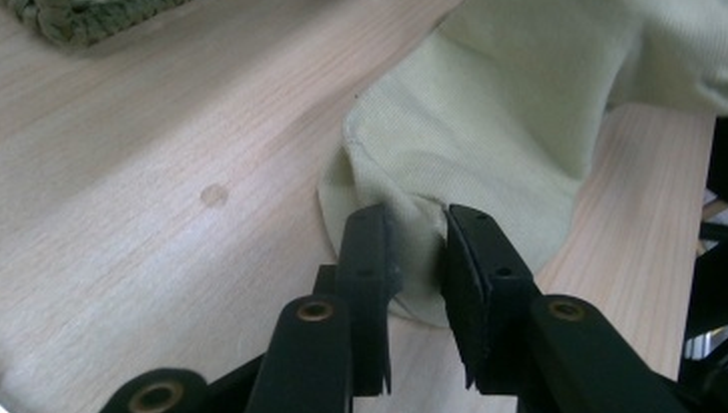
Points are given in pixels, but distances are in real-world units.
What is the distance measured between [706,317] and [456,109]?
14.20 inches

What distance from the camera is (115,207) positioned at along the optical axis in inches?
3.85

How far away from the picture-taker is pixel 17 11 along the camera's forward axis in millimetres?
100

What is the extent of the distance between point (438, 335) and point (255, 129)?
0.074 metres

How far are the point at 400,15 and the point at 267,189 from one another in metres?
0.093

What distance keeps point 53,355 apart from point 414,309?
2.95 inches

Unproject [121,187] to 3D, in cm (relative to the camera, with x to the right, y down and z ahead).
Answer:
(-5.5, -0.4, 10.0)

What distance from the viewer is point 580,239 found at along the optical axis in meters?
0.155

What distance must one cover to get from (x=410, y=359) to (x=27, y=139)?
10.2 cm

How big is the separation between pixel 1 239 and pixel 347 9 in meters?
0.121

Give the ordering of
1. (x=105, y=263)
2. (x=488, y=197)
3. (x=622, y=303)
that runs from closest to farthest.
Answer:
(x=105, y=263)
(x=488, y=197)
(x=622, y=303)

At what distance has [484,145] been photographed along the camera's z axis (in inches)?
5.68

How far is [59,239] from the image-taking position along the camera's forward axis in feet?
0.299

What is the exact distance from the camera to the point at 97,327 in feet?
0.287

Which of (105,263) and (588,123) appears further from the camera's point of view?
(588,123)

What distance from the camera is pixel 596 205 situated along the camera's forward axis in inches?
6.59

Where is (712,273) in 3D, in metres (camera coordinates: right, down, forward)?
(0.286, 0.055, 0.344)

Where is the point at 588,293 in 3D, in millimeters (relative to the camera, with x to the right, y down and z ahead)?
(77, 30, 145)

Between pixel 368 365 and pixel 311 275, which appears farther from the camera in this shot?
pixel 311 275

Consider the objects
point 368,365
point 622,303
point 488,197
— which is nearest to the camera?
point 368,365

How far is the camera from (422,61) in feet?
0.508

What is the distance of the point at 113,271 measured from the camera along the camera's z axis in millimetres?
93

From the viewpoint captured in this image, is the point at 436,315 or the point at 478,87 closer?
the point at 436,315
